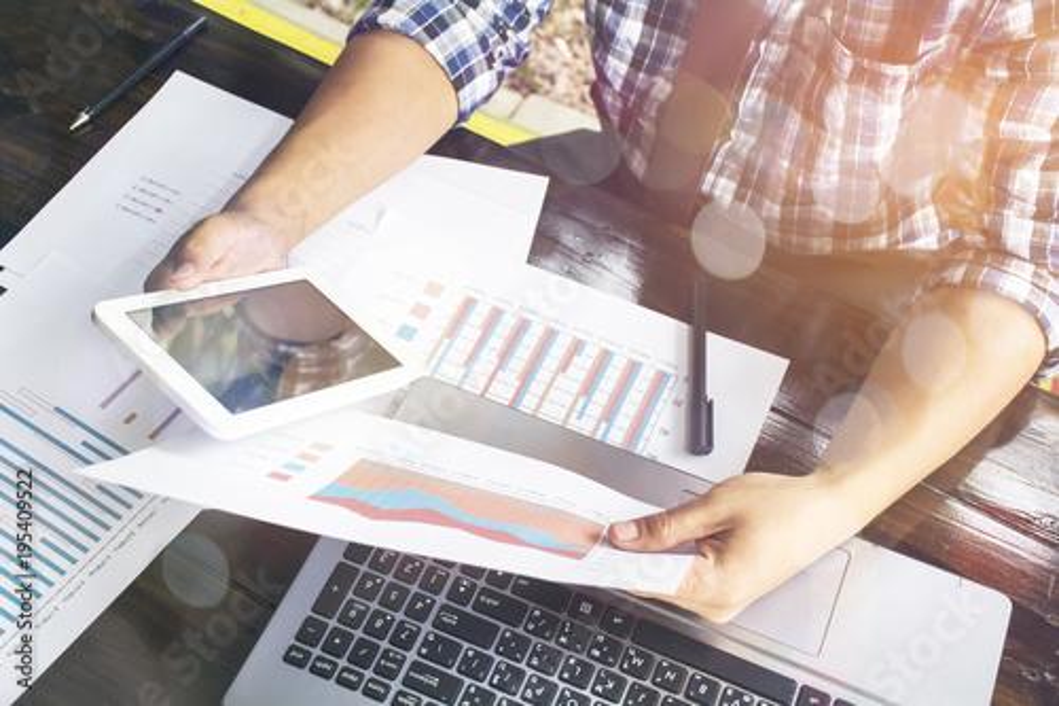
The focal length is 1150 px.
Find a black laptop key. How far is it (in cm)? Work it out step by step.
Pixel: (467, 626)
Opposite edges: (435, 615), (494, 637)
Span in pixels = sqrt((494 - 435)^2 + (637 - 615)^2) = 63 px
Physical span: about 3.1 cm
Distance from the camera = focal length * physical span / span in pixels = 1150 * 3.1 / 63 = 56.6 cm
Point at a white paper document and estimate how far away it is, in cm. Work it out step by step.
Pixel: (407, 495)
Opposite edges: (85, 469), (687, 558)
Span in pixels = sqrt((687 - 85)^2 + (558 - 469)^2) = 609 px
Physical span: about 29.3 cm
Distance from the camera = focal length * physical span / span in pixels = 1150 * 29.3 / 609 = 55.3 cm
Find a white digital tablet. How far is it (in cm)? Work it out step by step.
Pixel: (255, 350)
Opposite edges: (94, 321), (420, 372)
Span in pixels = sqrt((420 - 94)^2 + (372 - 321)^2) = 330 px
Physical span: about 17.4 cm
Distance from the camera = focal length * physical span / span in pixels = 1150 * 17.4 / 330 = 60.6 cm
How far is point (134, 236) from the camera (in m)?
0.686
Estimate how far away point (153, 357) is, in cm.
58.2
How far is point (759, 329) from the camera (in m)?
0.697
